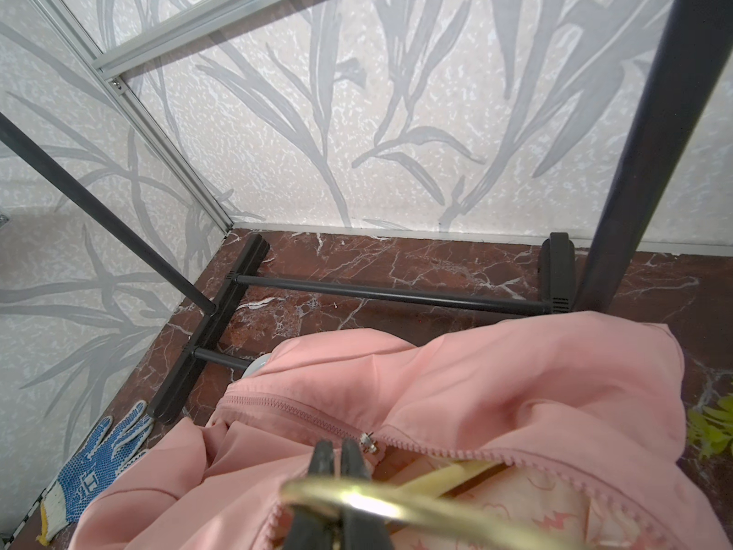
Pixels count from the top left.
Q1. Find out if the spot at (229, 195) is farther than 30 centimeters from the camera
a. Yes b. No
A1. a. Yes

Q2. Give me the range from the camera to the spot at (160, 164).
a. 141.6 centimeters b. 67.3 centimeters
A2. b. 67.3 centimeters

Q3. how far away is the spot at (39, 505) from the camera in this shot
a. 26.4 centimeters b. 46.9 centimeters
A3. b. 46.9 centimeters

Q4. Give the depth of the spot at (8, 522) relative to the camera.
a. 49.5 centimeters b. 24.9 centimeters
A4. a. 49.5 centimeters

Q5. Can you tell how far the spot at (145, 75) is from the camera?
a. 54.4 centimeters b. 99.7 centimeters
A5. a. 54.4 centimeters

